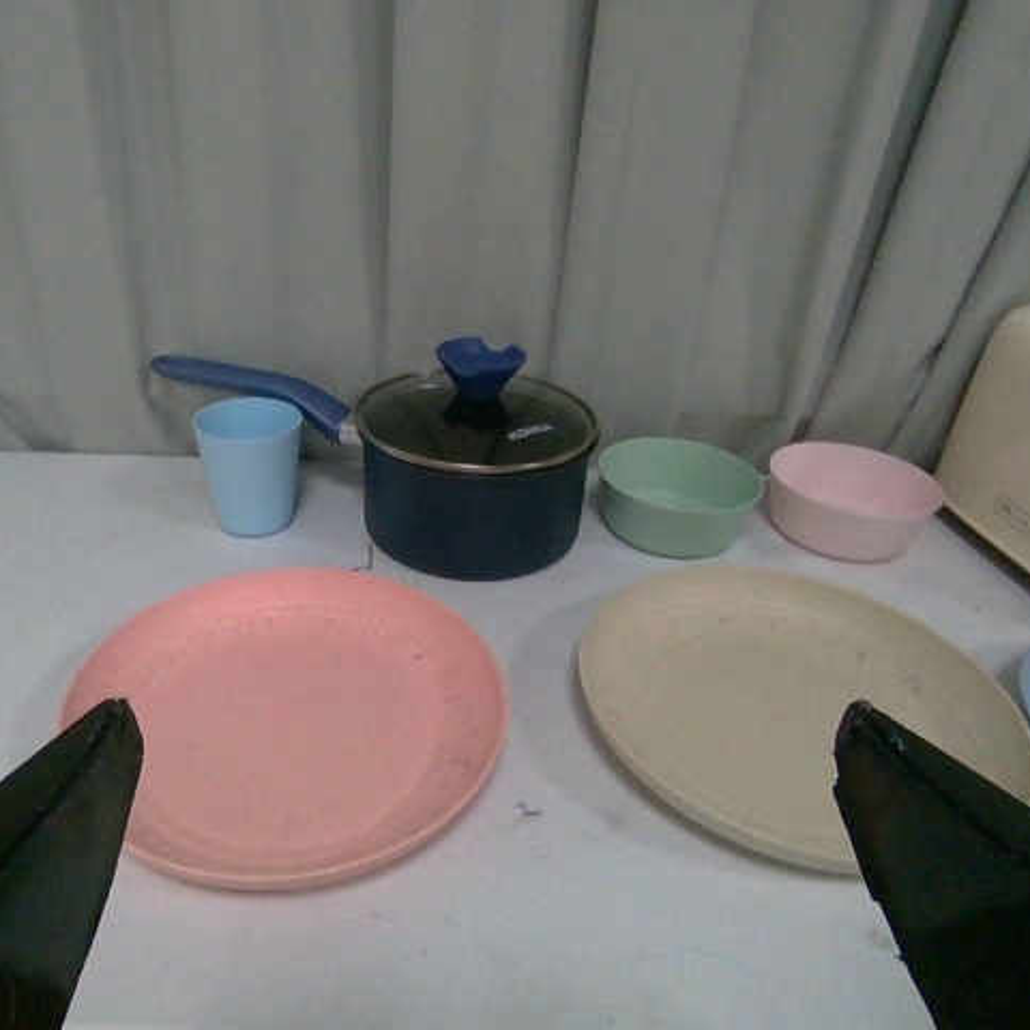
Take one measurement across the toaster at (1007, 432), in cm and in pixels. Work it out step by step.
True size ≈ 17.5 cm
Edge pixels: (1007, 314), (1007, 556)
Apparent size = 556 - 314 = 242 px
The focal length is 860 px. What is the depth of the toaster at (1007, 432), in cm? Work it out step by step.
Distance = focal length × true size / apparent size = 860 × 17.5 / 242 = 62.2 cm
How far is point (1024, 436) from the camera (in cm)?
58.9
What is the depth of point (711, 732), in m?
0.45
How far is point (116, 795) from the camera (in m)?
0.10
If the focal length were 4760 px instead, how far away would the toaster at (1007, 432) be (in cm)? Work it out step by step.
Distance = focal length × true size / apparent size = 4760 × 17.5 / 242 = 344.2 cm
